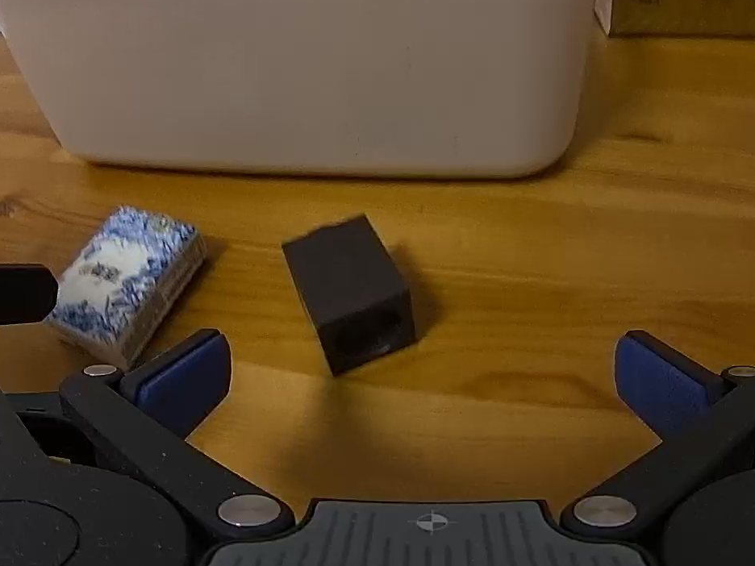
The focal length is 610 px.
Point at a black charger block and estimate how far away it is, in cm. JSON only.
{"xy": [348, 282], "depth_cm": 19.3}
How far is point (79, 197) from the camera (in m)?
0.28
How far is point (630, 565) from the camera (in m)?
0.05
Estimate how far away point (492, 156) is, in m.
0.25
